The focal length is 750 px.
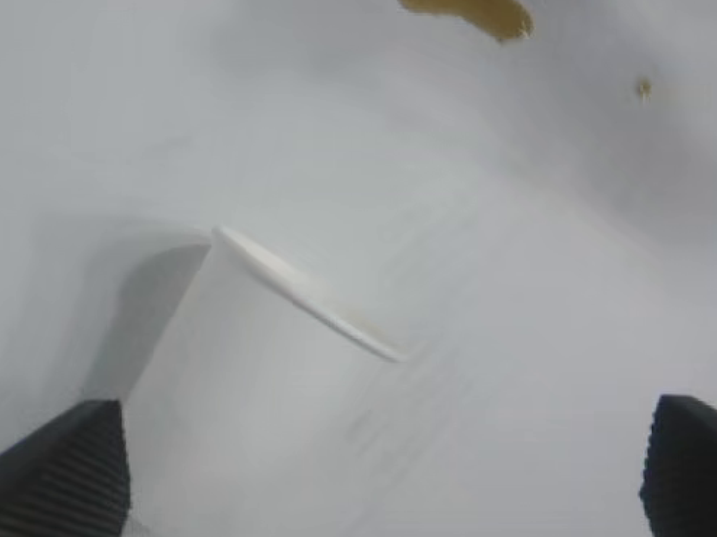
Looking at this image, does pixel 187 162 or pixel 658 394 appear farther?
pixel 658 394

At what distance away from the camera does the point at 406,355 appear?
1.007ft

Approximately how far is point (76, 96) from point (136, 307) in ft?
0.254

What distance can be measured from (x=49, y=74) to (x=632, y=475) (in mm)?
293

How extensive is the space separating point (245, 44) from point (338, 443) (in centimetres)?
15.9

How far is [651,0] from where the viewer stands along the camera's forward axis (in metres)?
0.313

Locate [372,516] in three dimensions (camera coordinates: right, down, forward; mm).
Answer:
(6, 101, 306)

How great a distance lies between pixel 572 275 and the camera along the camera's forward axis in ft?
1.055

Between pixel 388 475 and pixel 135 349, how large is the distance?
11.3 cm

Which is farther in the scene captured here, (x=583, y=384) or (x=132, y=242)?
(x=583, y=384)

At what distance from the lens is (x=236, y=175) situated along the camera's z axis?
286 millimetres

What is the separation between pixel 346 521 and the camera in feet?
0.994

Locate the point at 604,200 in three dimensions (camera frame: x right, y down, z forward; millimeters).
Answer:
(107, -30, 321)

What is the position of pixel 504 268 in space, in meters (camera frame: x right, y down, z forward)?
(0.062, 0.000, 0.315)

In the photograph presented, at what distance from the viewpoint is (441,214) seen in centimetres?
30.7

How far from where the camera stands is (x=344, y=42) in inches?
11.56

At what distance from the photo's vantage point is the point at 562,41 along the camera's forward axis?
0.307 metres

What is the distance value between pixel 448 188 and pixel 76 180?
14.1 cm

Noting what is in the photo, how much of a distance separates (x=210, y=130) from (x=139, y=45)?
0.124 feet

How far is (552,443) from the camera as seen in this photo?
327 millimetres
